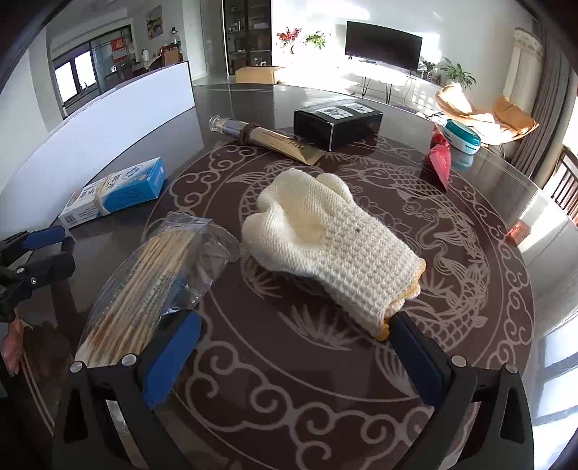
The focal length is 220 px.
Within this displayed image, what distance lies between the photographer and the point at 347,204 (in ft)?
0.380

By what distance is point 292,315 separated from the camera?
117mm

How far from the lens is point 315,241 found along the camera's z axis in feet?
0.362

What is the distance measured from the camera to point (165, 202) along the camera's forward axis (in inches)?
6.74

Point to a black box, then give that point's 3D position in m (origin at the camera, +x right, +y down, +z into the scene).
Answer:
[337, 120], at (0.045, -0.128, 0.195)

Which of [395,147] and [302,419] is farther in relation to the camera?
[395,147]

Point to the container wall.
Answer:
(108,133)

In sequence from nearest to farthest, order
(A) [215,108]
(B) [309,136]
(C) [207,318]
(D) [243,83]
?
(C) [207,318]
(B) [309,136]
(A) [215,108]
(D) [243,83]

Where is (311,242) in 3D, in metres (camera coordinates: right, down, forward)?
(0.009, -0.003, 0.110)

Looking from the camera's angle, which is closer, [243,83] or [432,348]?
[432,348]

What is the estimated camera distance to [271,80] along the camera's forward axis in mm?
2108

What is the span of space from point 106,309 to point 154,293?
0.039 m

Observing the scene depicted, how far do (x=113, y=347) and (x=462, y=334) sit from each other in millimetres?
209

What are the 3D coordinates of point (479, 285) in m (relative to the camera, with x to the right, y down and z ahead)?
(0.142, 0.028, 0.124)

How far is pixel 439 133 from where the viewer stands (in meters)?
0.215

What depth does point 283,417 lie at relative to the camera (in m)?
0.085

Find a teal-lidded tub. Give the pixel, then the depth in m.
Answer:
(462, 137), 0.241 m

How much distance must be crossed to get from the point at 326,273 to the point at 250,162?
147mm

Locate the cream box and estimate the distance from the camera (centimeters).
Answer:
(115,191), 14.8 centimeters

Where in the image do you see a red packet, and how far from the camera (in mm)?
[440, 162], 181 mm

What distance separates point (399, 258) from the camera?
10.4 cm

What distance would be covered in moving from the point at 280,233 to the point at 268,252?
1.1cm
